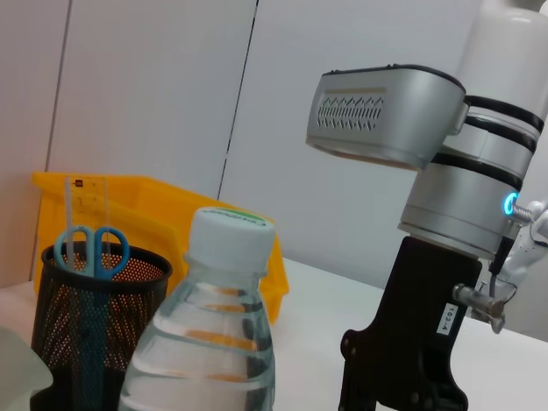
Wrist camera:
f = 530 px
> Work out how far the blue-handled scissors at pixel (91,250) is from the camera's viewpoint.
A. 8.4 in
B. 14.3 in
C. 4.9 in
B
> how far apart the point at (94,356) and the blue-handled scissors at pixel (91,250)
A. 2.9 in
B. 5.6 in
A
> Quick check: how far is the point at (439,273) from the point at (17,357)?
A. 16.4 in
B. 5.6 in
C. 9.6 in
C
> I want to know how far the point at (17,357) is from the camera.
A. 12.3 in
B. 6.3 in
C. 3.3 in
A
> Estimate the distance that separates the point at (461,350) and the point at (163,217).
A. 14.8 in
B. 31.0 in
C. 136.4 in
D. 65.1 in
A
> depth from camera for the point at (154,162)
A. 19.2 in
B. 27.9 in
B
> Which of the point at (439,273) and the point at (163,217) is the camera farther from?
A. the point at (163,217)
B. the point at (439,273)
A
